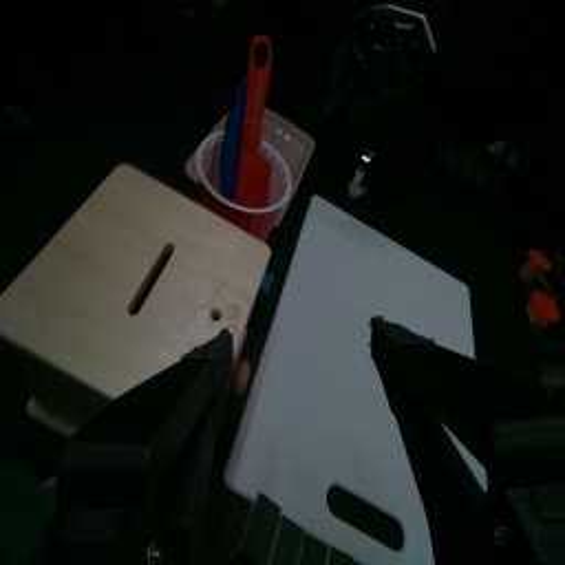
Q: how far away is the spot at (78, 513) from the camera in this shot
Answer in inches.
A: That's 2.8in.
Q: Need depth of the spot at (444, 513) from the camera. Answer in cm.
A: Close to 9.9cm.
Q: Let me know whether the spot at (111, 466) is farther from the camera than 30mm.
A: Yes.
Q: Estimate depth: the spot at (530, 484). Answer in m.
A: The depth is 0.070m.
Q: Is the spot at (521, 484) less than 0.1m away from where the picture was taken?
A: Yes.
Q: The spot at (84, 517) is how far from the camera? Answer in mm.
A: 70mm.
